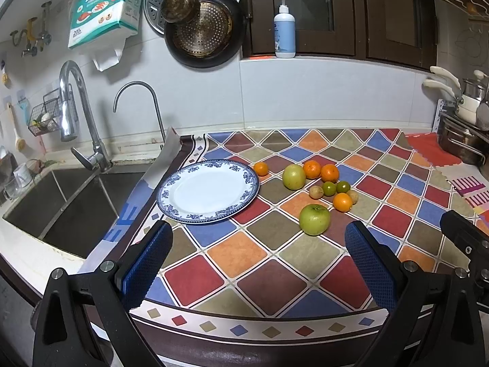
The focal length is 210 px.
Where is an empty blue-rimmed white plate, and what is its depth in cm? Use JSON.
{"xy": [175, 204], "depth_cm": 39.4}
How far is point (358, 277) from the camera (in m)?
0.235
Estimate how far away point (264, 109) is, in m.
0.607
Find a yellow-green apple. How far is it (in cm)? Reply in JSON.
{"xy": [294, 176], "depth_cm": 41.0}
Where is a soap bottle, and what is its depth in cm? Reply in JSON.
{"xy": [284, 30], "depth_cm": 49.3}
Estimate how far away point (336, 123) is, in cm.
62.0
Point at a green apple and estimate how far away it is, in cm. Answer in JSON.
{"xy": [314, 219], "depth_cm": 30.0}
